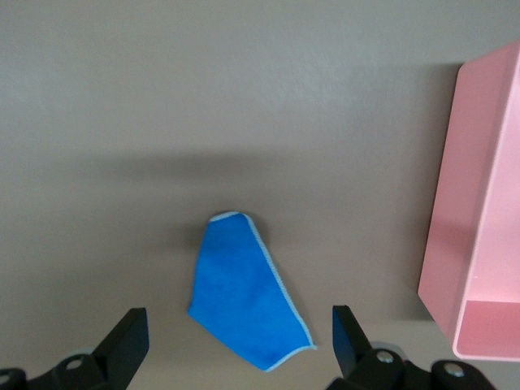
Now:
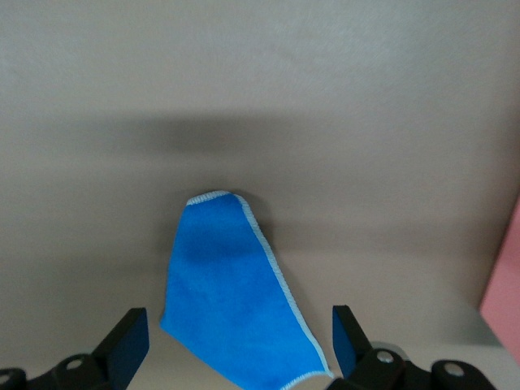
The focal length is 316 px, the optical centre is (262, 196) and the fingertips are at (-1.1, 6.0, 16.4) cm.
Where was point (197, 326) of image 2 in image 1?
[215, 311]
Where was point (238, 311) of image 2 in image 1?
[245, 298]
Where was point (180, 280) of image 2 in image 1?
[204, 276]
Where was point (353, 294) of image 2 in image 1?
[328, 284]
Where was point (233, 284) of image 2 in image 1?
[242, 278]
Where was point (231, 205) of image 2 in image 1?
[240, 221]
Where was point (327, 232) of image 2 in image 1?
[308, 240]
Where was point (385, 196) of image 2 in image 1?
[345, 212]
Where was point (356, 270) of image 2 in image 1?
[328, 265]
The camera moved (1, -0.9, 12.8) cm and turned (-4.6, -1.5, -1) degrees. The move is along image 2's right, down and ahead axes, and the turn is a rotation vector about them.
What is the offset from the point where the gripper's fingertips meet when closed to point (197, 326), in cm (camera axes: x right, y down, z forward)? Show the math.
In image 1: (215, 311)
Lens distortion: small
Corrected for the turn = (215, 311) rotated by (4.6, 1.5, 1) degrees = (223, 282)
Parallax in y = 282 - 326 = -44 px
Pixels from centre = 282 - 196 = 86 px
Depth = (focal length * move down - pixels from centre * move ahead) / parallax = (316 * (-0.9) - 86 * 12.8) / (-44) = (-284.4 - 1100.8) / (-44) = -1385.2 / (-44) = 31.5 cm
Right of the camera = (x - centre x) * depth / focal length = (197 - 262) * 31.5 / 316 = -6.5 cm
Down from the camera = (y - centre y) * depth / focal length = (326 - 196) * 31.5 / 316 = 13.0 cm
Offset = (right, down, depth) - fingertips = (-6.5, 13.0, 31.5) - (-1.1, 6.0, 16.4) = (-5.4, 7.0, 15.1) cm
Would closing now pinch that exact spot? no
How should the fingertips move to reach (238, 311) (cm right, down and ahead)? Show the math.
In image 1: (245, 298)
Lens distortion: small
Corrected for the turn = (245, 298) rotated by (4.6, 1.5, 1) degrees = (252, 270)
Parallax in y = 270 - 311 = -41 px
Pixels from centre = 270 - 196 = 74 px
Depth = (focal length * move down - pixels from centre * move ahead) / parallax = (316 * (-0.9) - 74 * 12.8) / (-41) = (-284.4 - 947.2) / (-41) = -1231.6 / (-41) = 30.0 cm
Right of the camera = (x - centre x) * depth / focal length = (238 - 262) * 30.0 / 316 = -2.3 cm
Down from the camera = (y - centre y) * depth / focal length = (311 - 196) * 30.0 / 316 = 10.9 cm
Offset = (right, down, depth) - fingertips = (-2.3, 10.9, 30.0) - (-1.1, 6.0, 16.4) = (-1.2, 4.9, 13.6) cm
Would closing now pinch that exact spot? no
